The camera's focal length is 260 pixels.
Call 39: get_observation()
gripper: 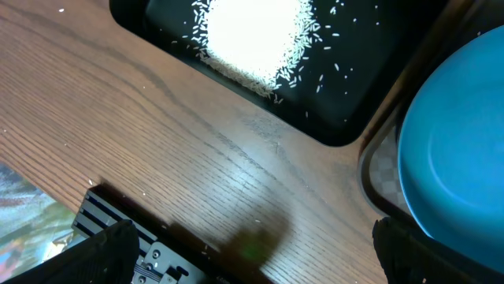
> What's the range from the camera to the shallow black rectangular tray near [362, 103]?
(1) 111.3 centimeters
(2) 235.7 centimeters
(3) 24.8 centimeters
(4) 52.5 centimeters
3
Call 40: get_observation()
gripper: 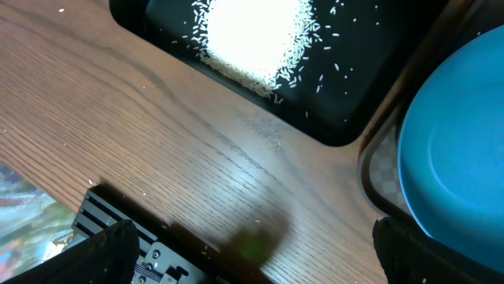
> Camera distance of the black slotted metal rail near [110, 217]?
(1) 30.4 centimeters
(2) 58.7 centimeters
1
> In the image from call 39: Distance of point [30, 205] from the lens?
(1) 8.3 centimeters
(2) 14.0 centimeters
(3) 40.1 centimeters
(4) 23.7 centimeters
3
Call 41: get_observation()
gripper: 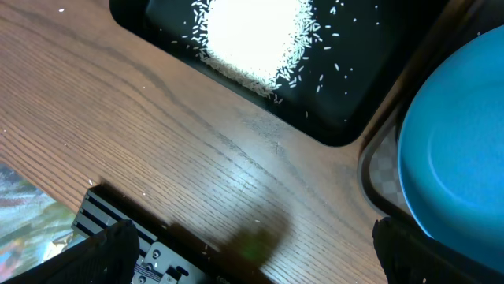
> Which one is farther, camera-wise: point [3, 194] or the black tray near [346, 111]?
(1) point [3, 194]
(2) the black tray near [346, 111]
1
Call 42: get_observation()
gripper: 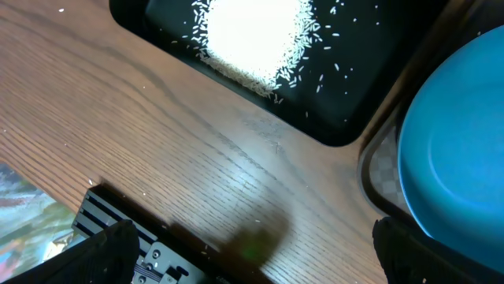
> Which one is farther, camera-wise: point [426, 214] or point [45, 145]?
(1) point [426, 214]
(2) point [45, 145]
2
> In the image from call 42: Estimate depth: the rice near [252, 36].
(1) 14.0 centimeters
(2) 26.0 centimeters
2
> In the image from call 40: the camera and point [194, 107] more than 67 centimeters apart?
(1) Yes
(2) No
2
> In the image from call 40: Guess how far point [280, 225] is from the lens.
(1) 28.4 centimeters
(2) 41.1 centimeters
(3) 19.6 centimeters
1
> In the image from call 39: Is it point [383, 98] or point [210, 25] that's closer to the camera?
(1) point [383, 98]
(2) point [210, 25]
1
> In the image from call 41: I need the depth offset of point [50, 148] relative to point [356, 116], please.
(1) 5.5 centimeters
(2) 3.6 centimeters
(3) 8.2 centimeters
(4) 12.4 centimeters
3
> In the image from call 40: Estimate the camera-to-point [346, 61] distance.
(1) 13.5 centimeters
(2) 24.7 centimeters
2
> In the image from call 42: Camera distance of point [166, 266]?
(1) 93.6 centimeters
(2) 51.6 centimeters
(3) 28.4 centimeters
3
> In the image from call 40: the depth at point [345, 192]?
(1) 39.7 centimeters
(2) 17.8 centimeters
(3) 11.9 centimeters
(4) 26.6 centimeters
4
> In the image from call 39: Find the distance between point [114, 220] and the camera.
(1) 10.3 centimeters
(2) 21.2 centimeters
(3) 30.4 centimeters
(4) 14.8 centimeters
3
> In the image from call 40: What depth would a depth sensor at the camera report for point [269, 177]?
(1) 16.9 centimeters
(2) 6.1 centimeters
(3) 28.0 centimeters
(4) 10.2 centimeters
3
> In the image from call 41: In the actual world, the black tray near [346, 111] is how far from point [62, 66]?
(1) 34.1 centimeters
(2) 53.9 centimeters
1
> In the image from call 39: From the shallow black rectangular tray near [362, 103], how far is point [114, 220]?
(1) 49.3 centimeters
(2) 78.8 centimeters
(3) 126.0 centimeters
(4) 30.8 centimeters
4
